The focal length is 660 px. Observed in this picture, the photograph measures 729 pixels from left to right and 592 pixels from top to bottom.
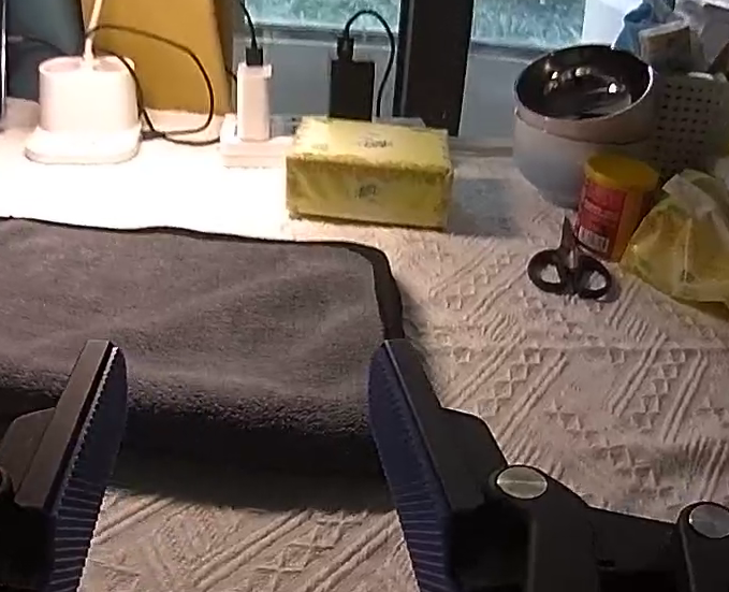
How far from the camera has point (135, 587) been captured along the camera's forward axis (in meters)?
0.223

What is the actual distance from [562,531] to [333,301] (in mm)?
305

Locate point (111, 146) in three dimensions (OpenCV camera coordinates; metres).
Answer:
(-0.221, -0.129, 0.540)

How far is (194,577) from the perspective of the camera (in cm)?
23.1

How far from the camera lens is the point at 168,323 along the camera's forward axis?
34.1cm

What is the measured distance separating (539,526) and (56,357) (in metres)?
0.272

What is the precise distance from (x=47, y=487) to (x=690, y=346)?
387mm

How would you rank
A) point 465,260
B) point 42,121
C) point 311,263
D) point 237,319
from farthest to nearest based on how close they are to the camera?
point 42,121 > point 465,260 > point 311,263 > point 237,319

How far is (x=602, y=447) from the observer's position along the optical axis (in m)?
0.307

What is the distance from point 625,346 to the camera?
0.377 m

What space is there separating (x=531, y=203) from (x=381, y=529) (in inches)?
13.63

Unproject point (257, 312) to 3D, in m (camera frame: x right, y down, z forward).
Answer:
(-0.058, 0.009, 0.360)

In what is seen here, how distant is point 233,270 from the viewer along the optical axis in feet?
1.311

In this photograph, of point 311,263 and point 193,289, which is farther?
point 311,263

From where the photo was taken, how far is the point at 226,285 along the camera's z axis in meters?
0.382

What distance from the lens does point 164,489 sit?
26.5 cm

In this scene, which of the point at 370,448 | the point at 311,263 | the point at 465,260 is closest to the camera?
the point at 370,448

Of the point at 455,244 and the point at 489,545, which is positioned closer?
the point at 489,545

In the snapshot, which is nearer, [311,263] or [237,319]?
[237,319]

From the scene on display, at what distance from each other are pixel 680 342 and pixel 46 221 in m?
0.429

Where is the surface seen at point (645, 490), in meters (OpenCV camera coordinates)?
(0.133, 0.094, 0.283)

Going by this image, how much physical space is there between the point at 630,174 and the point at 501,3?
81.03 inches

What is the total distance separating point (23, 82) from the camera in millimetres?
584
